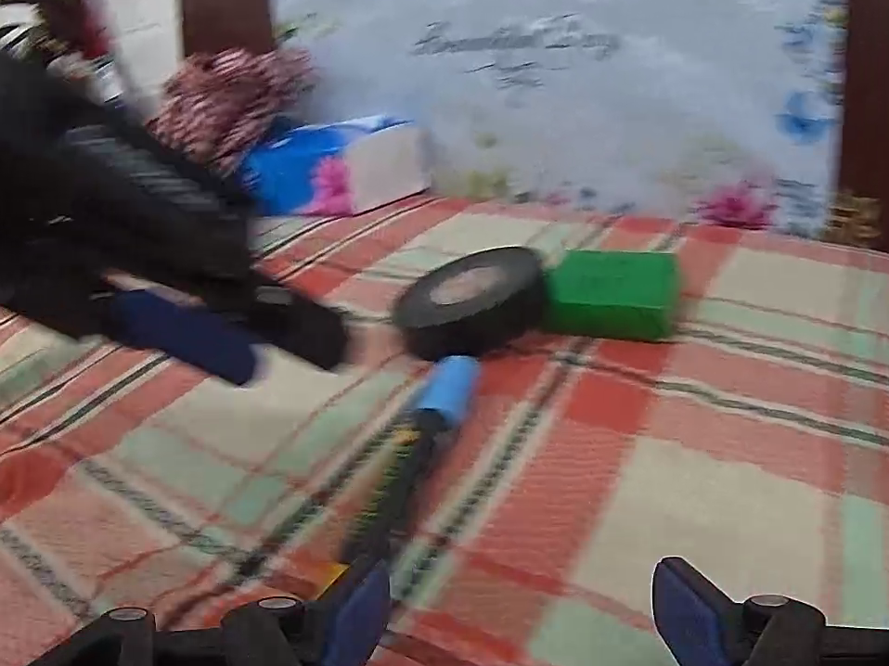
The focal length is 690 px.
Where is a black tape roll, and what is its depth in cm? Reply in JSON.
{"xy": [467, 309], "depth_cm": 28.9}
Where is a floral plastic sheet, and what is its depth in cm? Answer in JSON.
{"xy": [596, 49], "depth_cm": 44.1}
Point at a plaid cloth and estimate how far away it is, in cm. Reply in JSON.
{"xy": [812, 442], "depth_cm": 24.9}
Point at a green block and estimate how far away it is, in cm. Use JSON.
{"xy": [621, 296], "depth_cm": 31.4}
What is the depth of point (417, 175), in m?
0.539
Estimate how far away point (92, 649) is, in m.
0.073
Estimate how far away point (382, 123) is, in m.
0.501
